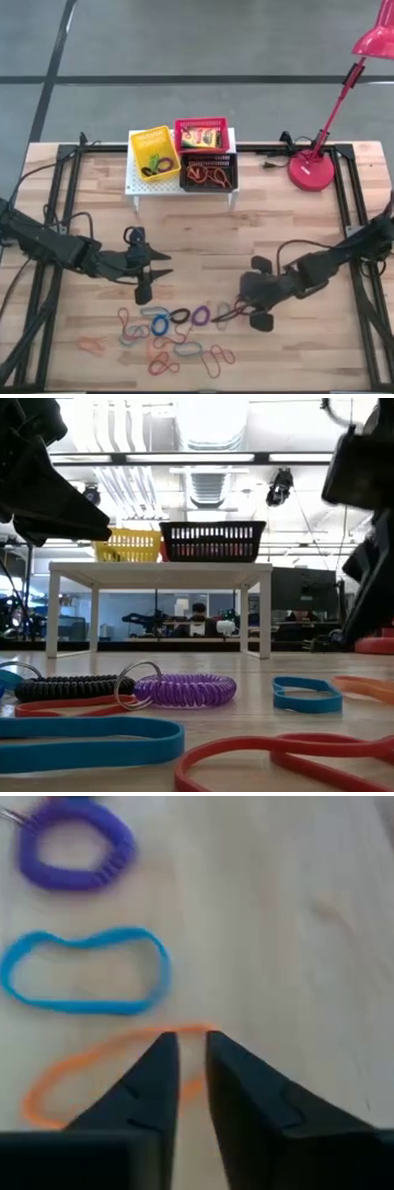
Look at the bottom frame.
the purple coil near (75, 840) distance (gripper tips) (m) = 0.124
